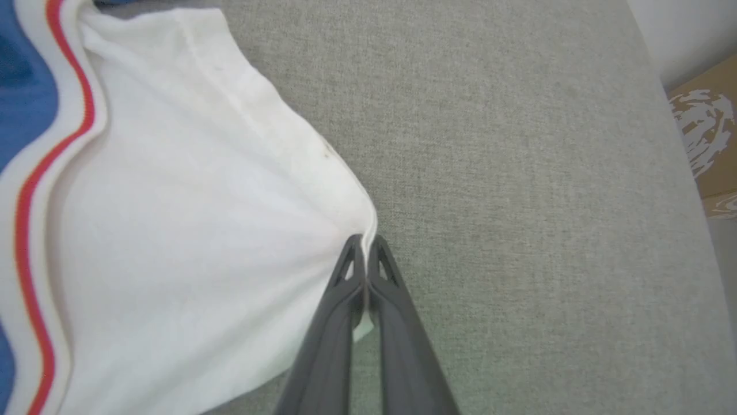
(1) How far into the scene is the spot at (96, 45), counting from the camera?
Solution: 10.2 centimeters
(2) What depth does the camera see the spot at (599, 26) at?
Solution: 21.4 centimeters
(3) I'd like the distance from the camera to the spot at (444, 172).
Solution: 13.5 centimeters
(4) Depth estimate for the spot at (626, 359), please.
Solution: 13.1 centimeters
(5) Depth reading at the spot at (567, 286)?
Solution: 13.3 centimeters
